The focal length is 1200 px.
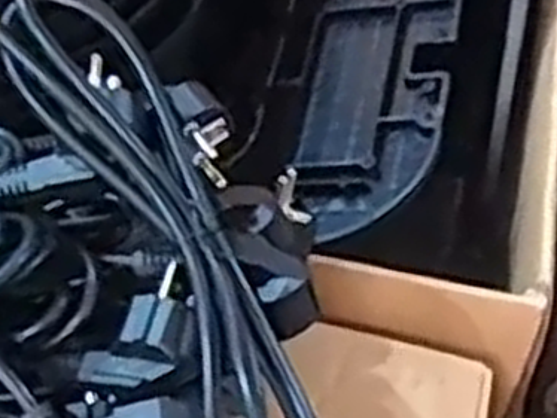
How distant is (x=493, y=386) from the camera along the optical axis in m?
0.597

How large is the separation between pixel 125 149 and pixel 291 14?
0.321 metres

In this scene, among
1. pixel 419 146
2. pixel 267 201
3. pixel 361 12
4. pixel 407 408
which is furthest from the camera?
pixel 361 12

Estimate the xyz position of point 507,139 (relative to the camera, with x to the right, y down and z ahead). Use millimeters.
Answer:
(133, -41, 701)

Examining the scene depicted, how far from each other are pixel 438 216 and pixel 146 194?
268mm

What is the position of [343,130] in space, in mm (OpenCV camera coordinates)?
(35, -43, 652)

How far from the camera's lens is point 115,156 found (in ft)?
1.484

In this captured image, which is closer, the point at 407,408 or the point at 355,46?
the point at 407,408

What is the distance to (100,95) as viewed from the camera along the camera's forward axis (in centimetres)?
46.0

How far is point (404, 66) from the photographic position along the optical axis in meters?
0.669

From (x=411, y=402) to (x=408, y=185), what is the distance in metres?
0.118

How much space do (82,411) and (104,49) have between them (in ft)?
0.478

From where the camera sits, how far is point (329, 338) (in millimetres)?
582

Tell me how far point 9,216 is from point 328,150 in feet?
0.739

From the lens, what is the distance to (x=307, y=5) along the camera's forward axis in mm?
745

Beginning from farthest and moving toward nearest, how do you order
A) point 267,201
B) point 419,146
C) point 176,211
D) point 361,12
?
point 361,12
point 419,146
point 267,201
point 176,211

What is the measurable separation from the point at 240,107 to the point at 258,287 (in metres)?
0.269

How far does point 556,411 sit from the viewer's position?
0.652 m

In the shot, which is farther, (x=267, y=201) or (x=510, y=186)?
(x=510, y=186)

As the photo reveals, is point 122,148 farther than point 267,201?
No

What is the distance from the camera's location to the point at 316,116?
670mm

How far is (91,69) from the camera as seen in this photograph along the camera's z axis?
47.2 cm

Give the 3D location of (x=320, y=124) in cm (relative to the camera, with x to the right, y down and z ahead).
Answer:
(2.3, -4.7, 66.5)
